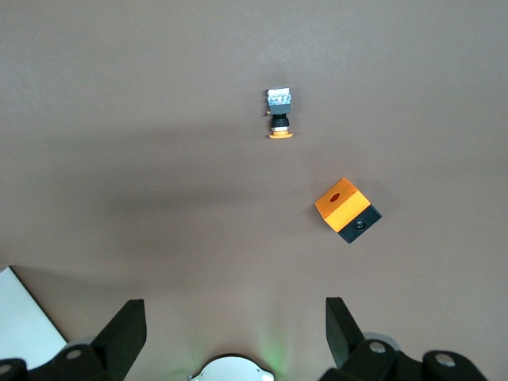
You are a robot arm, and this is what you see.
<question>Camera view: the orange cube at (347, 208) left or right of the gripper? Answer in JSON.</question>
<answer>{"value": "right"}</answer>
<question>How far to go forward till I'm level with the orange cube at (347, 208) (mm)? Answer in JSON.</question>
<answer>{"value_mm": 319}</answer>
